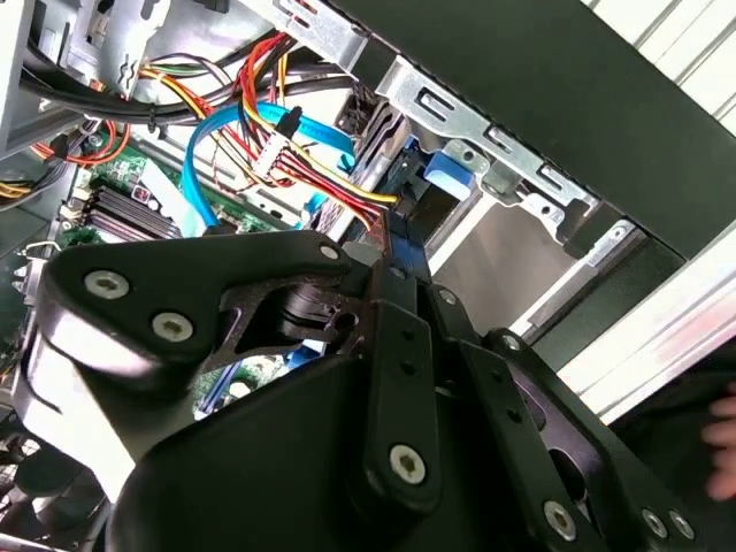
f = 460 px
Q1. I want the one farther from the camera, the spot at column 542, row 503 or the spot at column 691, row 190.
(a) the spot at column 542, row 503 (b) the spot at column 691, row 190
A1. (b)

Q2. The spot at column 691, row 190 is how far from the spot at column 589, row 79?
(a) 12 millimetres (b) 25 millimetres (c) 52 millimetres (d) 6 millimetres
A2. (c)

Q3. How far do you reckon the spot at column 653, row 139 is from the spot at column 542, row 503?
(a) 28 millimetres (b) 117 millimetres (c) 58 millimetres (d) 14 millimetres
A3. (b)

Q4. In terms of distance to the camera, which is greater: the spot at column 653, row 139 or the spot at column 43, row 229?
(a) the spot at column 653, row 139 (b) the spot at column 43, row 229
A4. (b)

